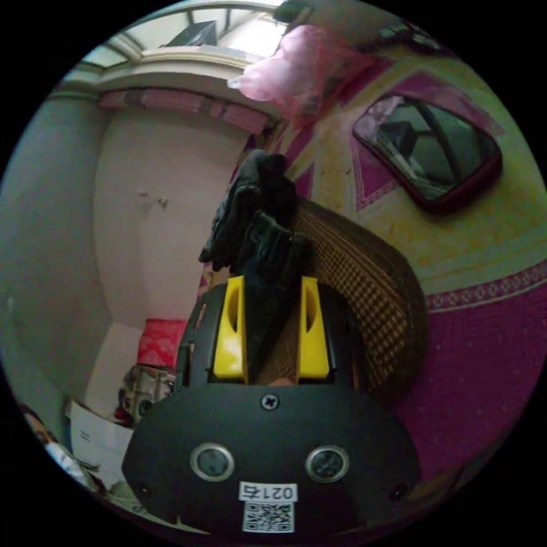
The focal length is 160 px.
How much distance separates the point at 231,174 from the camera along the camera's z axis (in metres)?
1.824
